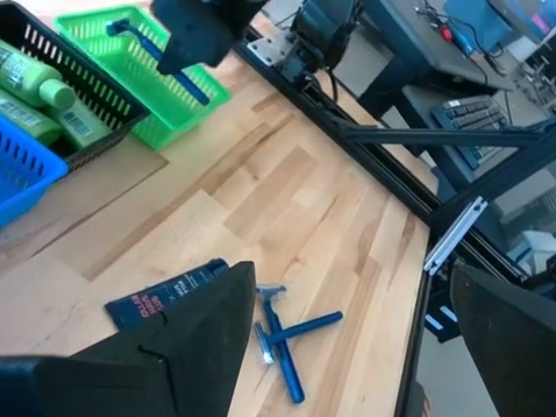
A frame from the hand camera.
Robot self-check: advance 500 mm in gripper direction; still short of the black basket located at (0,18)? Yes or no?
no
The bright green bottle located at (21,75), left of the hand or right of it?
left
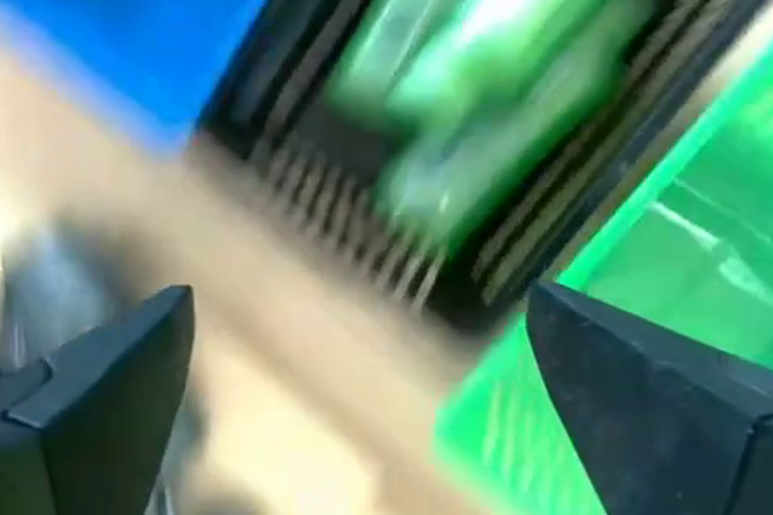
Robot self-check: advance 100 mm in gripper direction; still short of the green basket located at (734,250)? Yes or no?
no
The green basket, left of the hand or right of it?
right
